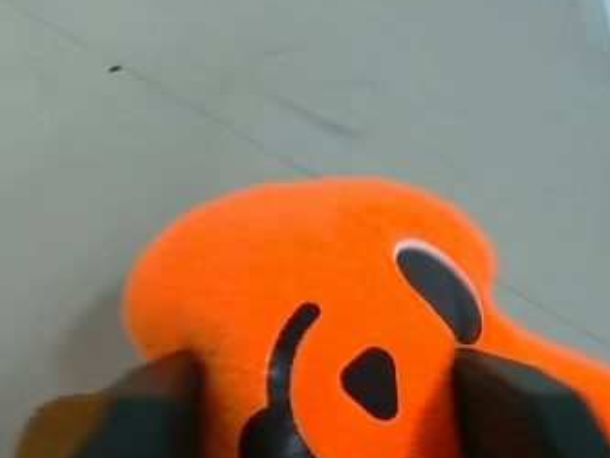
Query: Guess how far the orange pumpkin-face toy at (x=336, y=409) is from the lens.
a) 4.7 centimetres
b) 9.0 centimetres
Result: b
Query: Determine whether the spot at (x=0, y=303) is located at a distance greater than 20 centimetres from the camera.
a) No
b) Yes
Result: a
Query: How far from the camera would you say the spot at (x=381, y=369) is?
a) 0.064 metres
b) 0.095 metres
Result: b
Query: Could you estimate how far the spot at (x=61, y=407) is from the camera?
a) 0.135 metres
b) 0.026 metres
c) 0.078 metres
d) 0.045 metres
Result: c
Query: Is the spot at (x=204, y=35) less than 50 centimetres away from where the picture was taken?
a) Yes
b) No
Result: a
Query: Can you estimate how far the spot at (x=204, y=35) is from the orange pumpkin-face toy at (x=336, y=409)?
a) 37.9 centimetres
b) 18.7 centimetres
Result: b
